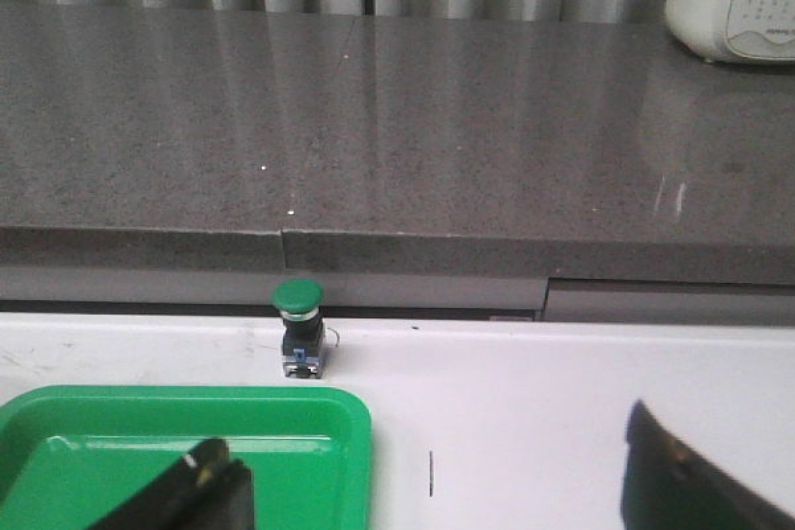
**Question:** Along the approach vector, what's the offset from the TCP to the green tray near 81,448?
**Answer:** roughly 301 mm

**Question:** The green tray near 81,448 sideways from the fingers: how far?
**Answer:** 245 mm to the left

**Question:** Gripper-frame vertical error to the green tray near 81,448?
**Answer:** 191 mm down

